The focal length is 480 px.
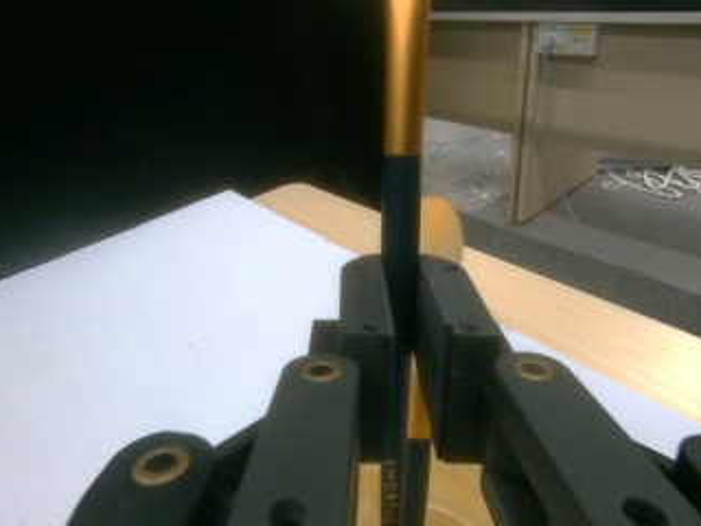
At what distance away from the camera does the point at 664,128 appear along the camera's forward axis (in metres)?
1.207

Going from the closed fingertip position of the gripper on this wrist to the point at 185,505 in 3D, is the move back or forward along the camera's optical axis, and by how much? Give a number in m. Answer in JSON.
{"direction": "back", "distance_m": 0.063}

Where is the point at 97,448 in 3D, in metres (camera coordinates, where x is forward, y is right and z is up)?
(0.281, -0.150, -0.110)

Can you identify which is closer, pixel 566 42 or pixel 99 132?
pixel 99 132

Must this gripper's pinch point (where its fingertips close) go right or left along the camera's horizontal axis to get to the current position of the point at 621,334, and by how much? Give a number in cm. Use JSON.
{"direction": "right", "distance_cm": 18.7}

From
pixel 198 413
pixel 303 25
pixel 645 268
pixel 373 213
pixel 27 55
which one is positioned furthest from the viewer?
pixel 645 268

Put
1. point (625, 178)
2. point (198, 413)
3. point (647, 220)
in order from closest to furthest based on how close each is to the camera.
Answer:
point (198, 413), point (647, 220), point (625, 178)

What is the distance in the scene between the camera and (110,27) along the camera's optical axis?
2.774 ft

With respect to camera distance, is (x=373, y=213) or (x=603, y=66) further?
(x=603, y=66)

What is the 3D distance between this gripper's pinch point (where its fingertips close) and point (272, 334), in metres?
0.253

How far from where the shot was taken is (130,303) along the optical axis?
40.3cm

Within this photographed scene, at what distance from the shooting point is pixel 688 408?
278 mm

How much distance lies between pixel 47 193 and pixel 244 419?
72.4 cm

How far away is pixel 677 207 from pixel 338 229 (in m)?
1.670

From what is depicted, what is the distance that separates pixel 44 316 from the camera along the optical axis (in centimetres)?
40.0

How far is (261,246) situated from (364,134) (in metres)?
0.967

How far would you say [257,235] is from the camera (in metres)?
0.483

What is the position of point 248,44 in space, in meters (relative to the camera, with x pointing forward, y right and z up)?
(1.109, -0.237, 0.509)

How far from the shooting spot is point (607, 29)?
1.200 meters

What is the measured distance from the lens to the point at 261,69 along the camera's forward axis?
1.154m

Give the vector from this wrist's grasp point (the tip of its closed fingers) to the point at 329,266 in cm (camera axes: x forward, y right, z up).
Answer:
(30.9, -2.8, 0.4)

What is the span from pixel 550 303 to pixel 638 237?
1.414m

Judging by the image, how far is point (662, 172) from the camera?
192.5cm

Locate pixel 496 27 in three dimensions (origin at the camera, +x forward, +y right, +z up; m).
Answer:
(1.477, 0.455, 0.736)

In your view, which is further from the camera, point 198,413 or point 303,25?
point 303,25

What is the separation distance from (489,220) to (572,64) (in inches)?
23.65

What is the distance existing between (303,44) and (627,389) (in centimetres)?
121.7
